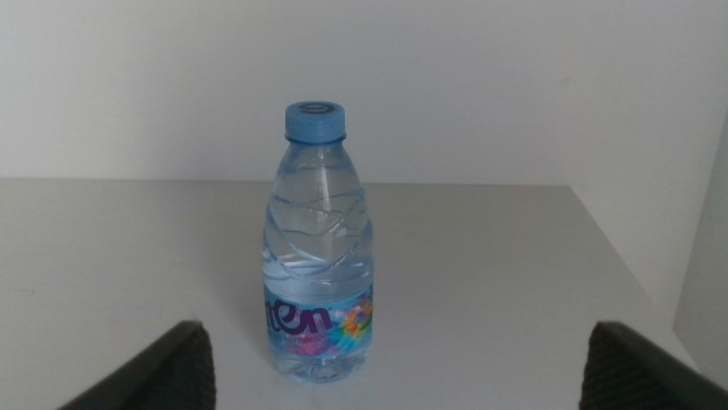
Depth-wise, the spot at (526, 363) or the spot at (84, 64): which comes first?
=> the spot at (526, 363)
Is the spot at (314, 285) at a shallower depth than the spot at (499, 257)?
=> yes
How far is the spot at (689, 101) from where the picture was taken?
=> 62 cm
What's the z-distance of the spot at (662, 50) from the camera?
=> 59 cm
